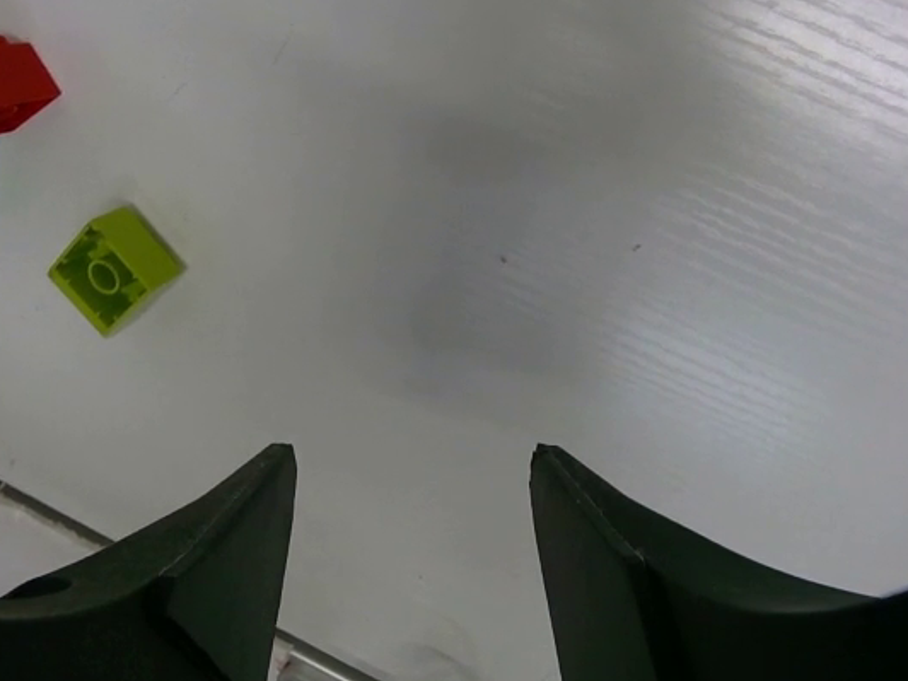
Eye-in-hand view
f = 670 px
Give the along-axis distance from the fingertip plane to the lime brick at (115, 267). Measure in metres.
0.103 m.
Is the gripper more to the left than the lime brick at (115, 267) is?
No.
